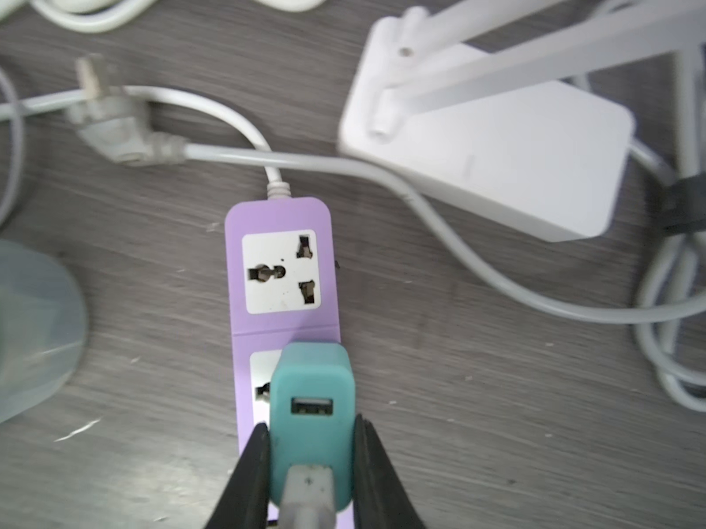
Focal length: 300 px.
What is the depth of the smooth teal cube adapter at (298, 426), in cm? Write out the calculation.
True size: about 2.5 cm
Edge pixels: (268, 426), (354, 427)
Size in the image = sqrt((354 - 268)^2 + (427 - 426)^2) = 86 px
Depth = focal length * true size / size in the image = 300 * 2.5 / 86 = 8.7 cm
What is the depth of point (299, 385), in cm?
8.8
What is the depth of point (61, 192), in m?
0.163
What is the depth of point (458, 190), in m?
0.147
